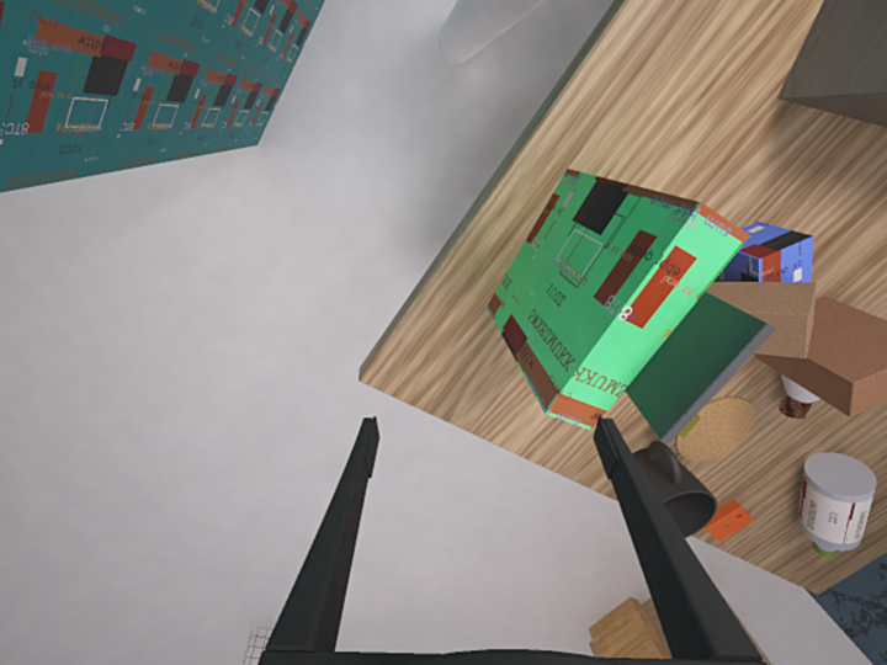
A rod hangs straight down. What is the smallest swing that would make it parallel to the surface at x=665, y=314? 90°
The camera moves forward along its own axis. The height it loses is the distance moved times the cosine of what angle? 29°
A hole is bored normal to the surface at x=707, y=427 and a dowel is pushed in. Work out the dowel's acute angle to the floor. 90°
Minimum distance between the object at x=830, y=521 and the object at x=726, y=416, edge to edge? 0.12 metres
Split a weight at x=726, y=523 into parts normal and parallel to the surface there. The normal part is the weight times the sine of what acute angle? 89°
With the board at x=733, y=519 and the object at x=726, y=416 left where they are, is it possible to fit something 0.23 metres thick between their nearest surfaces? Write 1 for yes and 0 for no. 0
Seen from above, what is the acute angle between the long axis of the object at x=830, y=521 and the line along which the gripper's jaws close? 70°
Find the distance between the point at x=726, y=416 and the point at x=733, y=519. 0.21 metres
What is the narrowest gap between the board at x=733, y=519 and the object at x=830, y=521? 0.07 metres
